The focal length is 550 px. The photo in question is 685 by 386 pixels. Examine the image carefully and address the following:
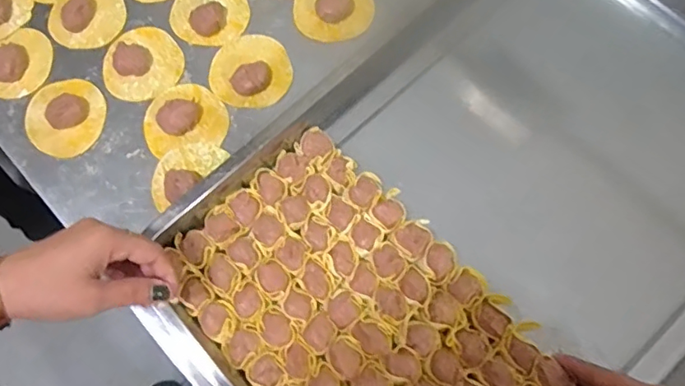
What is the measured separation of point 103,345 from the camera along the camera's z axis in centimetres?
112.3

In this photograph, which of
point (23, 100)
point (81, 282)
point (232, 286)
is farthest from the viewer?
point (23, 100)

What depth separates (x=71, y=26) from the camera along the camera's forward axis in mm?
524

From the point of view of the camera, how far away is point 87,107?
512mm

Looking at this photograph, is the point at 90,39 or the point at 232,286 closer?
the point at 232,286

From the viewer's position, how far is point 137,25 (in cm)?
54.2

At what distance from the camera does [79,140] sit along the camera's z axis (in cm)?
50.6

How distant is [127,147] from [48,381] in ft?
2.631

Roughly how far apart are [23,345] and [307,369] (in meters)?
0.858

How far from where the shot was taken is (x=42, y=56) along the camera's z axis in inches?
20.71

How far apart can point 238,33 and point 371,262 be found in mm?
268

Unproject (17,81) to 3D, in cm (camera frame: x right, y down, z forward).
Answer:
(-33.3, -11.3, 51.3)

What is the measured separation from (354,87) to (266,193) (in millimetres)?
132

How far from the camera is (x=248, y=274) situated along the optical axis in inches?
18.28

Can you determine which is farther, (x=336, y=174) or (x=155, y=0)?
(x=155, y=0)

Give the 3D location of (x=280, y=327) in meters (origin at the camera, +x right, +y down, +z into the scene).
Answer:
(-0.052, 0.110, 0.457)

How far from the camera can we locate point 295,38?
556 mm

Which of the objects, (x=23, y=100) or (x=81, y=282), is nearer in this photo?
(x=81, y=282)

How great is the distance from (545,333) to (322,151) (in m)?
0.241

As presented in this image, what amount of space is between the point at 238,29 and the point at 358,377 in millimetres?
351

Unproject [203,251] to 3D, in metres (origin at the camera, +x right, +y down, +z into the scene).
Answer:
(-0.119, 0.050, 0.459)

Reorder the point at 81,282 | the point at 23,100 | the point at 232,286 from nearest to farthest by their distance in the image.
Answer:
1. the point at 81,282
2. the point at 232,286
3. the point at 23,100

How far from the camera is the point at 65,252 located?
0.341m
